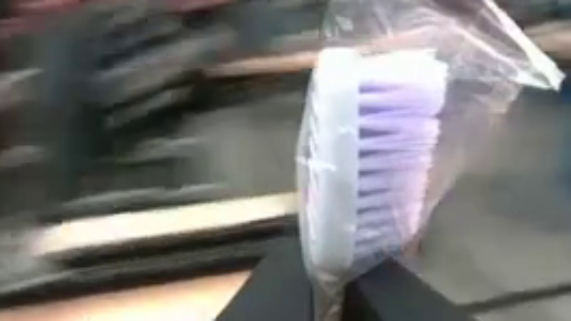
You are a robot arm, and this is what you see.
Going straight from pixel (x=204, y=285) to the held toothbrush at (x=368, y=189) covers 59.1 centimeters.
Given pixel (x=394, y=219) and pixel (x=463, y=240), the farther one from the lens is pixel (x=463, y=240).
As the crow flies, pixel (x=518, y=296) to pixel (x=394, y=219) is 246.6 centimeters.
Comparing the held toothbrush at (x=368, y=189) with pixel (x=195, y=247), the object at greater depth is pixel (x=195, y=247).
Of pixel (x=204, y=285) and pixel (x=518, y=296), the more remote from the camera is pixel (x=518, y=296).
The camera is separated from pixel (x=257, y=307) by 7.9 centimeters.
